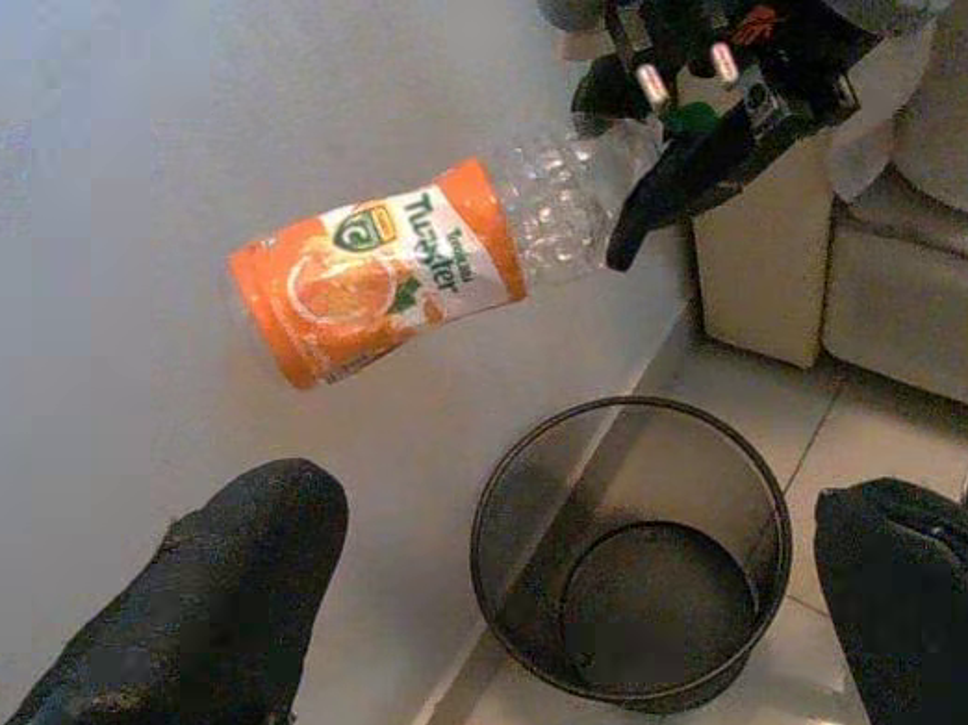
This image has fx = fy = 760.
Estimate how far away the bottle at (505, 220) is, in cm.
26.7
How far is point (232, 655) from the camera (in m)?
0.070
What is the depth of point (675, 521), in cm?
82.0
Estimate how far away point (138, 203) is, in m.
0.311
